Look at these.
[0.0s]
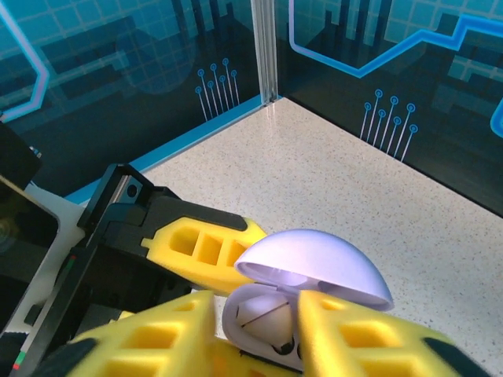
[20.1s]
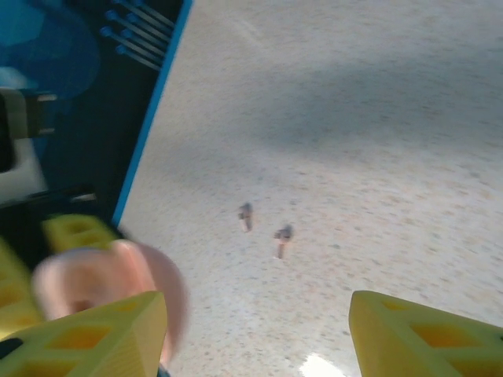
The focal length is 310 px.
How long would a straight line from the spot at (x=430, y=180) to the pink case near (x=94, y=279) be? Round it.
10 inches

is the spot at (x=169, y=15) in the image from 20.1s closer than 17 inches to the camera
no

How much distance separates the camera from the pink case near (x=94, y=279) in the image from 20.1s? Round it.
4 inches

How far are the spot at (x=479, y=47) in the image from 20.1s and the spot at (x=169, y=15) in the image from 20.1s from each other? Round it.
27 inches

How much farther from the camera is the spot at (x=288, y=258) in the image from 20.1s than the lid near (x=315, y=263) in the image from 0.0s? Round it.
9 inches

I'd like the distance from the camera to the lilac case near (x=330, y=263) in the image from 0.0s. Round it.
3 inches

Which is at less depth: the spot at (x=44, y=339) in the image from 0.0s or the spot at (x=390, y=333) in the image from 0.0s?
the spot at (x=390, y=333) in the image from 0.0s

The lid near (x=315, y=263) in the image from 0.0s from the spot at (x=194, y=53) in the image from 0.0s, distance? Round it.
29 inches

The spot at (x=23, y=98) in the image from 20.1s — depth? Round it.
5 inches

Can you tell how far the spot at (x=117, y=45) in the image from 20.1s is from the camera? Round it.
26 inches

